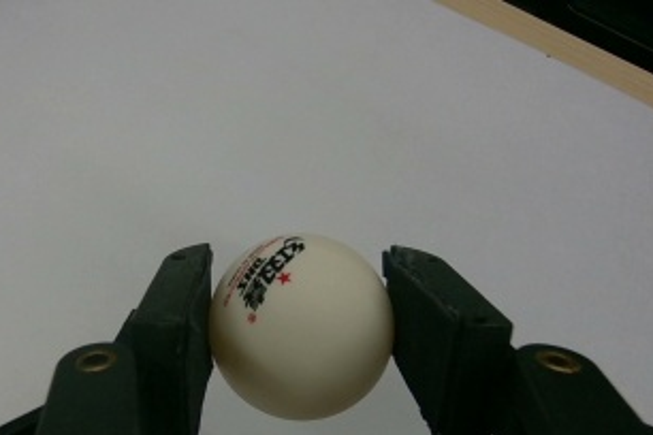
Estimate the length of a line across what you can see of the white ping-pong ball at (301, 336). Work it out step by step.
Physical size ≈ 3.6 cm
Opposite edges: (301, 235), (301, 419)
Size in pixels = 419 - 235 = 184 px
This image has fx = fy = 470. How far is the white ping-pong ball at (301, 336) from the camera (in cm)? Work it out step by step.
Depth = focal length · physical size / size in pixels = 470 · 3.6 / 184 = 9.2 cm
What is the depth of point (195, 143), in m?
0.24
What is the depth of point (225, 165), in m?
0.24
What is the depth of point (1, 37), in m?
0.26
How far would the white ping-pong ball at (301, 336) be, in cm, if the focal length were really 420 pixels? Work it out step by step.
Depth = focal length · physical size / size in pixels = 420 · 3.6 / 184 = 8.2 cm
